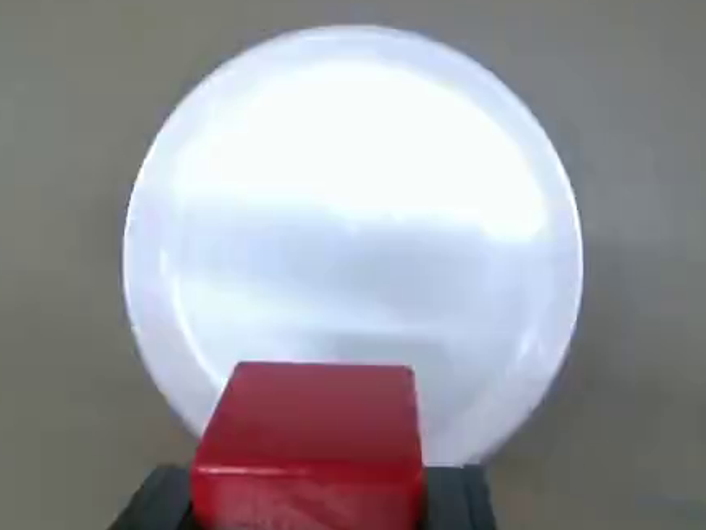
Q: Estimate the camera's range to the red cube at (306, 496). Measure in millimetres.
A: 117 millimetres
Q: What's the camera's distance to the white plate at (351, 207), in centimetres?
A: 25.7 centimetres
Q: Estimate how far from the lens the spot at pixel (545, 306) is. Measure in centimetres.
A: 24.4 centimetres
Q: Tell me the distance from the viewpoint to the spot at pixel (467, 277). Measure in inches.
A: 9.9 inches
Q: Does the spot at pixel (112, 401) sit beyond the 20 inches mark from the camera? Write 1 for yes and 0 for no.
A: 0
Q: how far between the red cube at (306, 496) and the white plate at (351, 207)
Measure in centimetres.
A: 15.5 centimetres
